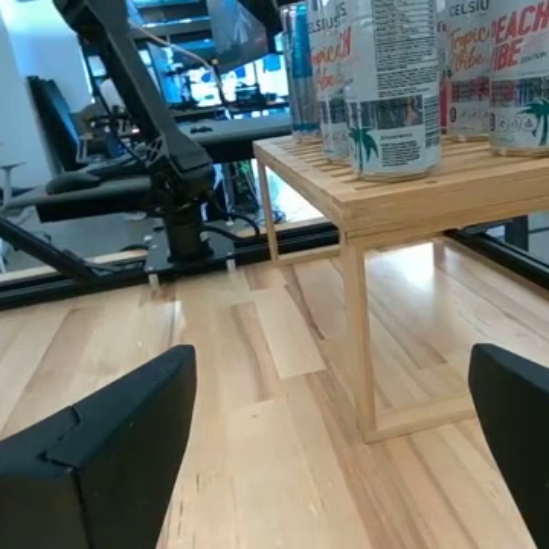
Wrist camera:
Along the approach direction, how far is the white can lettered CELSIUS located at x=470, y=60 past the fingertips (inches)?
About 12.4 in.

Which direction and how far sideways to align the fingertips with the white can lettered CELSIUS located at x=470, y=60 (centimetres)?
Around 12.7 cm to the right.

